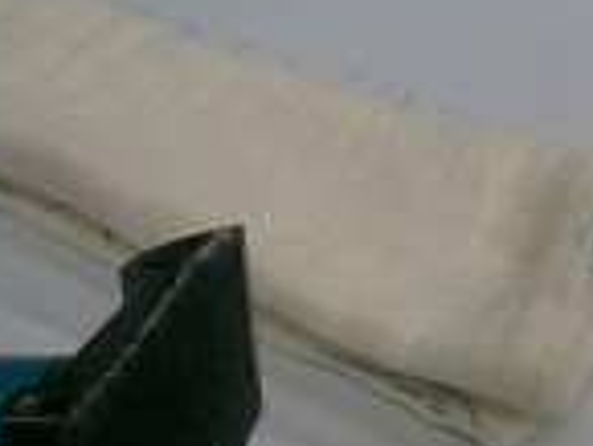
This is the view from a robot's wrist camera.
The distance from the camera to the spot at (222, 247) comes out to 99 mm.
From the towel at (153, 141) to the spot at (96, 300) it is 38 mm.
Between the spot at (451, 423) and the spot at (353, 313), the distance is 28 mm.
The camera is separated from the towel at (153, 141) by 214 mm.
